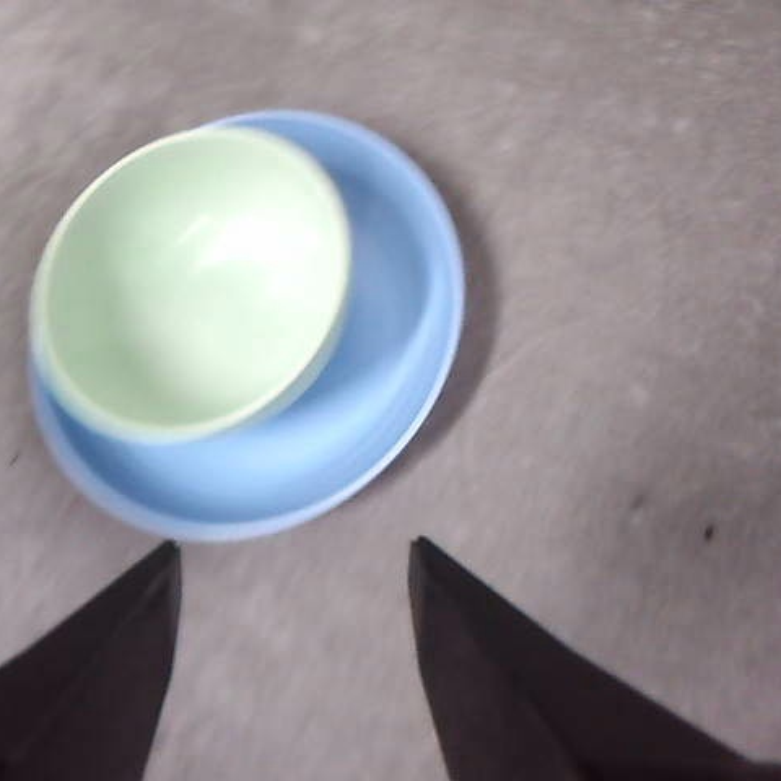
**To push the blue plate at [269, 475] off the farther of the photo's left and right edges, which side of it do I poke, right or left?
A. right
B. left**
B.

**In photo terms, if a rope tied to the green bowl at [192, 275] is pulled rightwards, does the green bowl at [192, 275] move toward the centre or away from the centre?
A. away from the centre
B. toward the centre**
B.

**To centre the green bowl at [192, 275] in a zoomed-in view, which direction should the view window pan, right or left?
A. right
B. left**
B.

